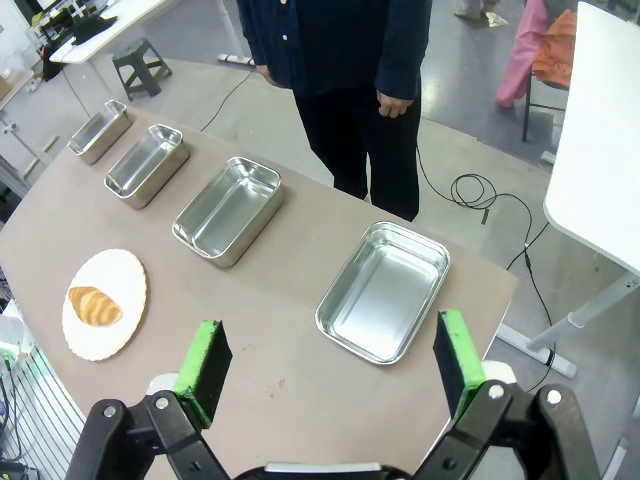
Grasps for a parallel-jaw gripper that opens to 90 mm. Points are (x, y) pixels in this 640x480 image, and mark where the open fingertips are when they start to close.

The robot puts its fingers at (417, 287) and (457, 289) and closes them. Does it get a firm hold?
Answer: Yes

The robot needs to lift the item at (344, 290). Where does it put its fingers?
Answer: [[338, 259], [367, 277]]

